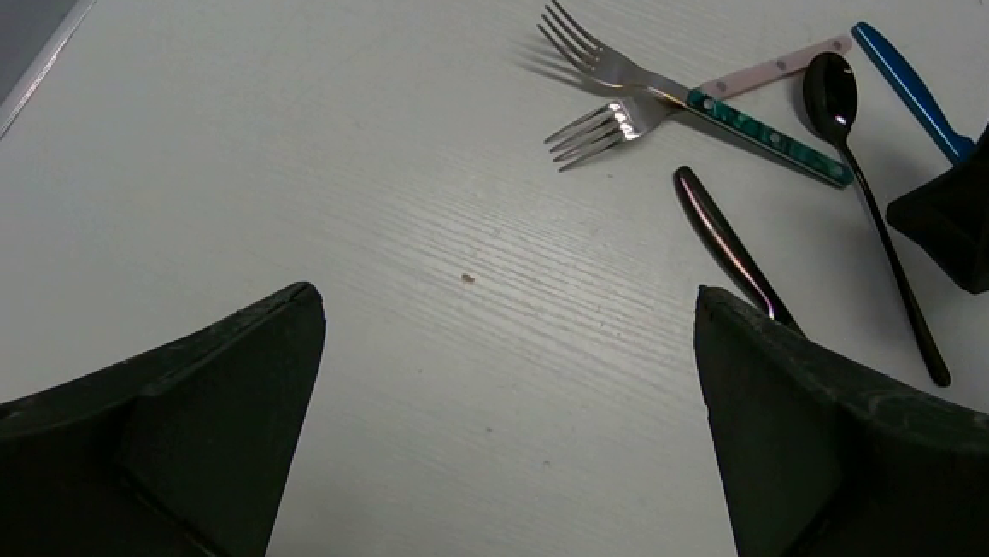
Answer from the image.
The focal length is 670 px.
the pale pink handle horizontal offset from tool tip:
138 millimetres to the right
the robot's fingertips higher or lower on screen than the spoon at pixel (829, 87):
lower
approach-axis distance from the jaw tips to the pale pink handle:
246 millimetres
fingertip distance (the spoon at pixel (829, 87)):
331 millimetres
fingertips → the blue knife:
392 millimetres
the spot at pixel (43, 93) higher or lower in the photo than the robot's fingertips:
higher
